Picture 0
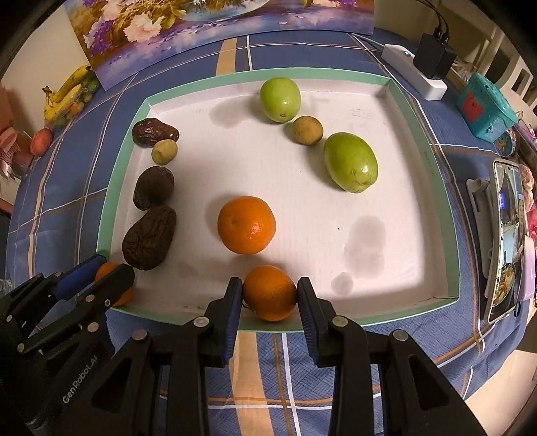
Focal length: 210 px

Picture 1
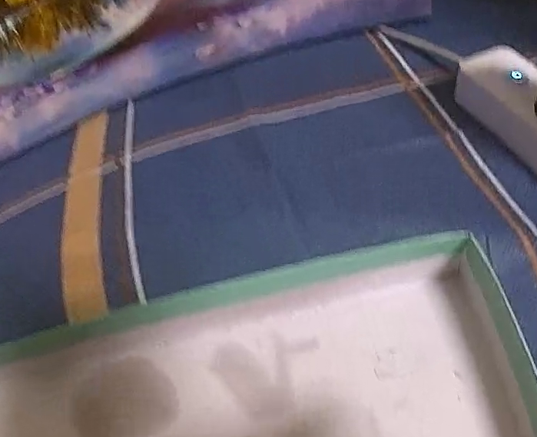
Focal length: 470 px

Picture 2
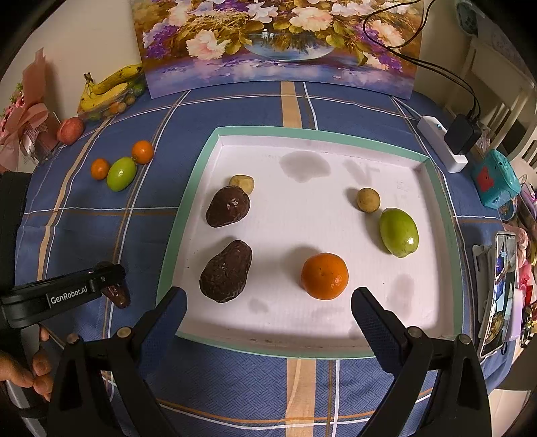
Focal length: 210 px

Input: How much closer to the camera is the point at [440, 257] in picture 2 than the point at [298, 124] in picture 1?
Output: 117 mm.
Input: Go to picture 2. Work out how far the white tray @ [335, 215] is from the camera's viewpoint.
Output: 204 mm.
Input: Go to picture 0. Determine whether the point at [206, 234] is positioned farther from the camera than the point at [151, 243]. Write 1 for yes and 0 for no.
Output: 1
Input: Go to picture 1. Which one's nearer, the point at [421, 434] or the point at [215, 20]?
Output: The point at [421, 434].
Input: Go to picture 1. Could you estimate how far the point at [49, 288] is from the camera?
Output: 249 mm.
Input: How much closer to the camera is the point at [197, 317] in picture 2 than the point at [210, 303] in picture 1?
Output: 34 mm.
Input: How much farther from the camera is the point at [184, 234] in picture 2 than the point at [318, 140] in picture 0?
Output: 35 mm.
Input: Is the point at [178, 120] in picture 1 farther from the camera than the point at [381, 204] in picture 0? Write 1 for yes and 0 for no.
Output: 1
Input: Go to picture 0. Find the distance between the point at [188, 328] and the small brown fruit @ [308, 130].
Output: 157 mm.
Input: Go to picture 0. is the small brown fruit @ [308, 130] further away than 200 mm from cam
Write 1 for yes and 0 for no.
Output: 0
